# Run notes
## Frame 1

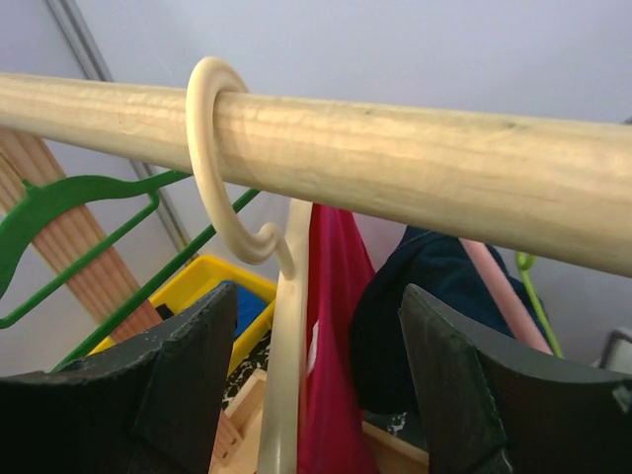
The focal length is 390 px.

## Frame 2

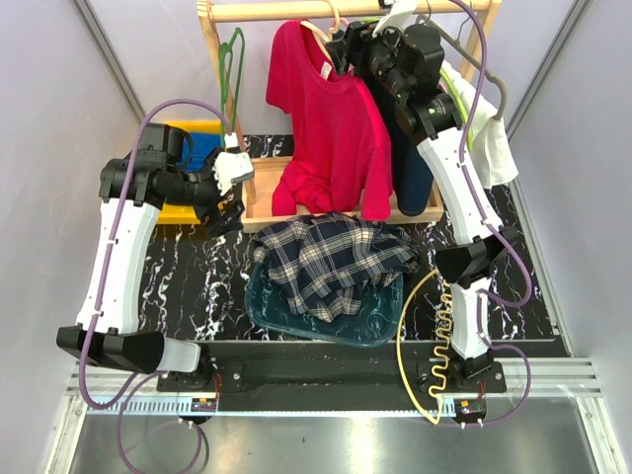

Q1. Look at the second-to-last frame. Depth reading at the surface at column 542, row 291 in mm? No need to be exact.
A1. 419 millimeters

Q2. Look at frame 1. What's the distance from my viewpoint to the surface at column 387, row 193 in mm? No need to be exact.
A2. 86 millimeters

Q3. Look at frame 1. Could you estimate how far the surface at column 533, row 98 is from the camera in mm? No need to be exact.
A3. 298 millimeters

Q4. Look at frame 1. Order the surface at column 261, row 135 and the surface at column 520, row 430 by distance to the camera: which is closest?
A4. the surface at column 520, row 430

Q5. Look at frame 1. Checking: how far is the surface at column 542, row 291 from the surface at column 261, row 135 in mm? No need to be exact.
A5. 419 millimeters

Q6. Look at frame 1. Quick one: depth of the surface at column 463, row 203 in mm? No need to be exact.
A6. 78 millimeters

